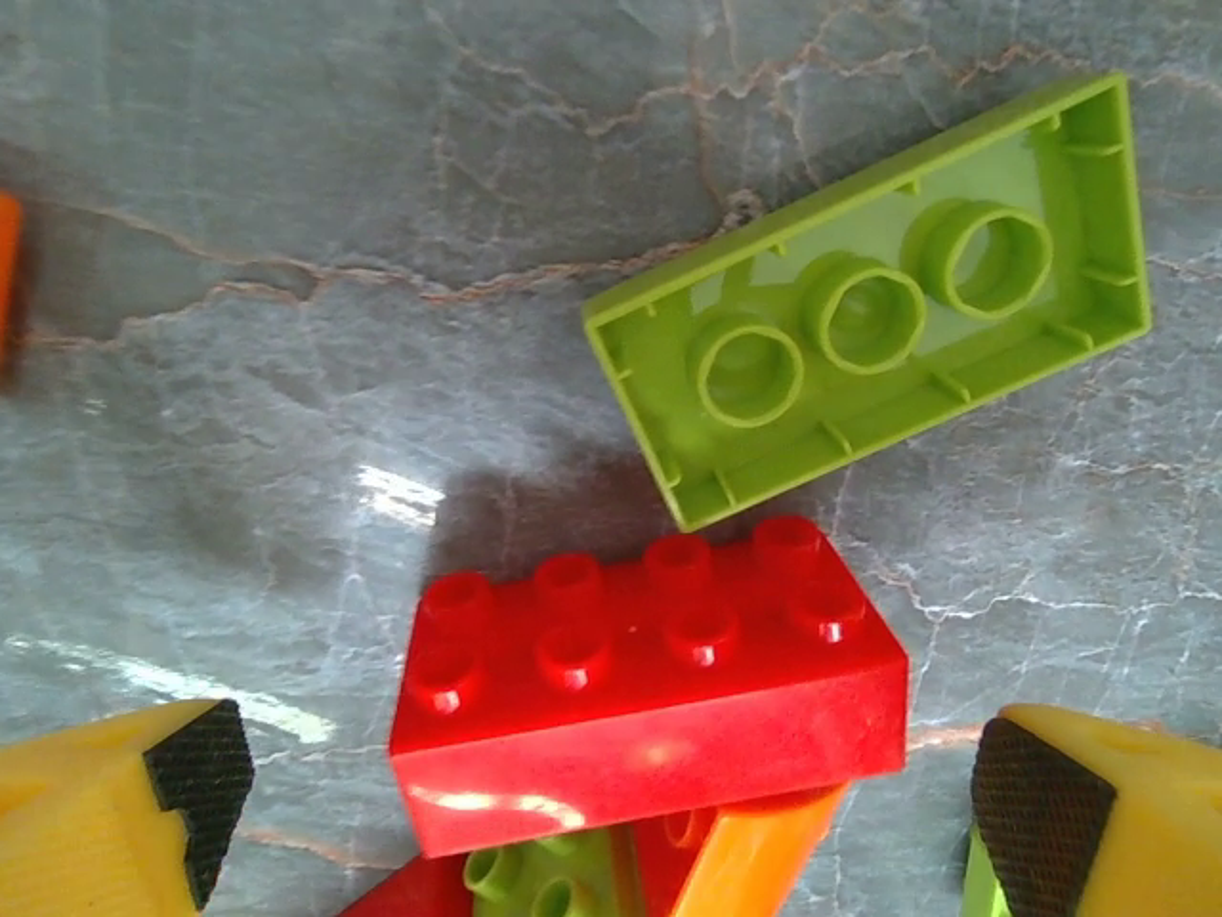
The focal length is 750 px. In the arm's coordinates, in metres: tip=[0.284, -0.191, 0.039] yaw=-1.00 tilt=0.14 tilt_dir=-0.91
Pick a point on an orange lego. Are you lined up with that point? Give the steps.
Orange lego: at (718, 860)
Spot straight below the gripper: (611, 738)
Error right in the picture ≈ 0.013 m
Error up in the picture ≈ -0.022 m
Picture right, in the arm's axes = (cos(yaw), sin(yaw)) = (cos(-1.00), sin(-1.00)) = (0.540, -0.841)
Picture up, in the arm's axes = (-sin(yaw), cos(yaw)) = (0.841, 0.540)
Move = error right * picture right + error up * picture up = 0.013 * (0.540, -0.841) + (-0.022) * (0.841, 0.540) = (-0.011, -0.023) m
Goal = tip + move = (0.284, -0.191) + (-0.011, -0.023) = (0.273, -0.214) m
Length of the move = sqrt((-0.011)^2 + (-0.023)^2) = 0.025 m
Lined up (within 0.02 m)? 0.025 >= 0.02, so no
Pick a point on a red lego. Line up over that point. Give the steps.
Red lego: at (690, 677)
Spot straight below the gripper: (611, 738)
Error right in the picture ≈ 0.009 m
Error up in the picture ≈ 0.008 m
Picture right, in the arm's axes = (cos(yaw), sin(yaw)) = (cos(-1.00), sin(-1.00)) = (0.540, -0.841)
Picture up, in the arm's axes = (-sin(yaw), cos(yaw)) = (0.841, 0.540)
Move = error right * picture right + error up * picture up = 0.009 * (0.540, -0.841) + 0.008 * (0.841, 0.540) = (0.012, -0.003) m
Goal = tip + move = (0.284, -0.191) + (0.012, -0.003) = (0.296, -0.194) m
Length of the move = sqrt(0.012^2 + (-0.003)^2) = 0.012 m
Already lined up (within 0.02 m)? 0.012 < 0.02, so yes
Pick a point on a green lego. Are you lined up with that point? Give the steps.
Green lego: at (974, 266)
Spot straight below the gripper: (611, 738)
Error right in the picture ≈ 0.049 m
Error up in the picture ≈ 0.052 m
Picture right, in the arm's axes = (cos(yaw), sin(yaw)) = (cos(-1.00), sin(-1.00)) = (0.540, -0.841)
Picture up, in the arm's axes = (-sin(yaw), cos(yaw)) = (0.841, 0.540)
Move = error right * picture right + error up * picture up = 0.049 * (0.540, -0.841) + 0.052 * (0.841, 0.540) = (0.070, -0.013) m
Goal = tip + move = (0.284, -0.191) + (0.070, -0.013) = (0.354, -0.204) m
Length of the move = sqrt(0.070^2 + (-0.013)^2) = 0.071 m
Lined up (within 0.02 m)? 0.071 >= 0.02, so no
